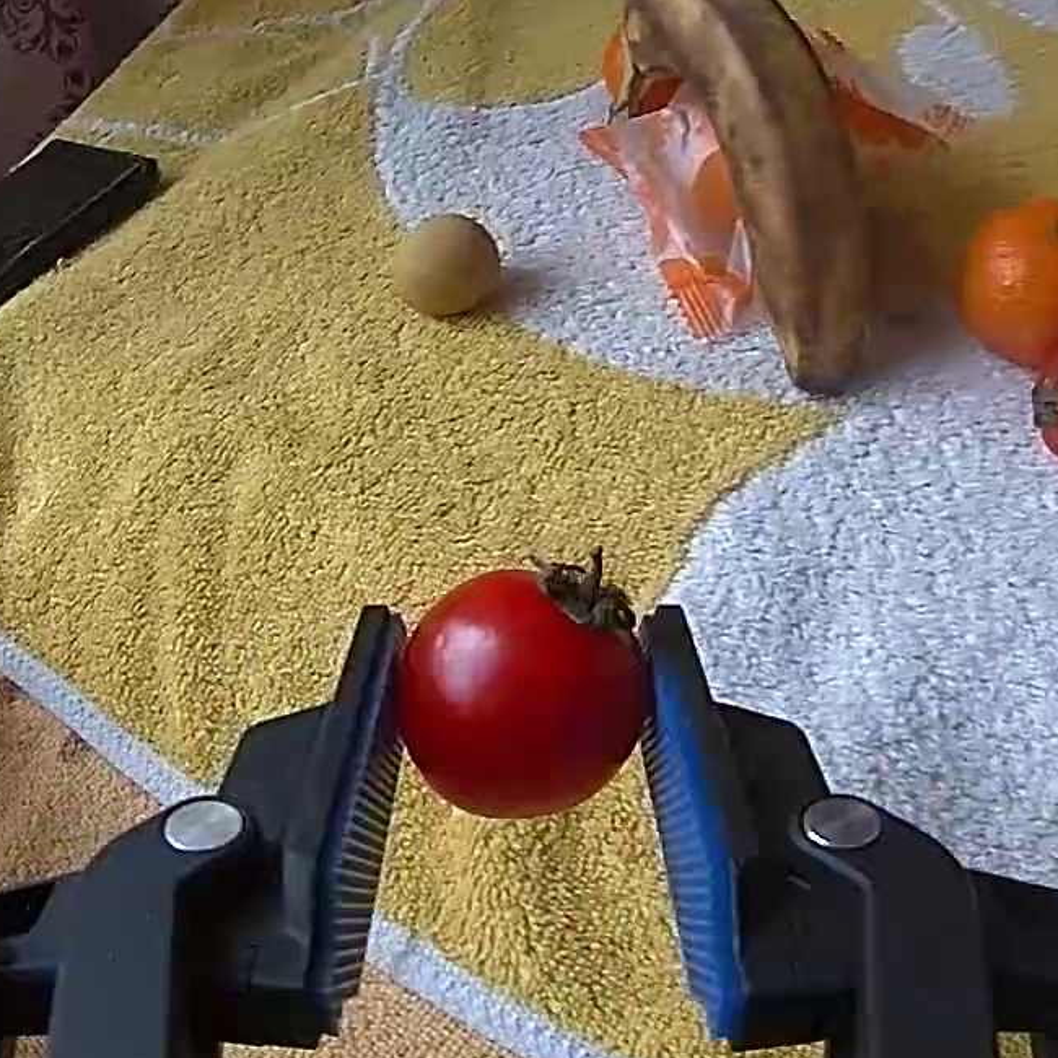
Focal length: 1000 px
[request] If you cut out the round beige fruit at pixel (453, 261) and the brown banana at pixel (780, 158) and pasted them in a row reversing their left-to-right order, which would be leftmost, the brown banana at pixel (780, 158) or the round beige fruit at pixel (453, 261)?
[reply] the brown banana
[request] If I put my fingers on the left side of the round beige fruit at pixel (453, 261), from the camera's view, are they between the round beige fruit at pixel (453, 261) and the brown banana at pixel (780, 158)?
[reply] no
[request] Once the picture is rotated 180 degrees, which would have the larger top-origin y pixel value, the round beige fruit at pixel (453, 261) or the red tomato at pixel (520, 690)?
[reply] the round beige fruit
